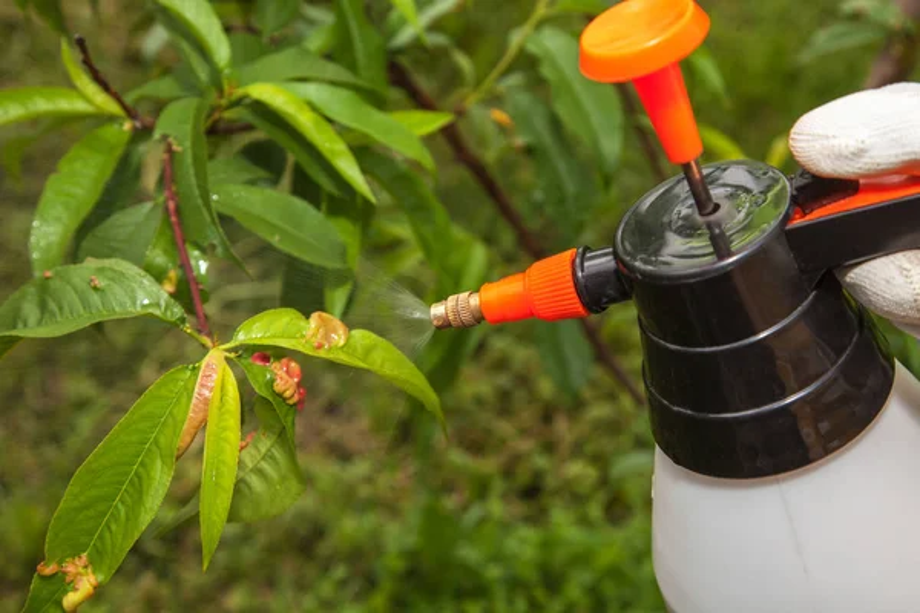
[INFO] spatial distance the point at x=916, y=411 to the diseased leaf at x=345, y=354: 0.217 m.
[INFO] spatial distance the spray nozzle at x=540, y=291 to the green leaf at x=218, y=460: 0.136 m.
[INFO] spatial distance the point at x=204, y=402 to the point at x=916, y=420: 0.270 m.
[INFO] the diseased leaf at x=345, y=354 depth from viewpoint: 0.524 m.
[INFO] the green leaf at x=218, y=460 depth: 0.502 m.
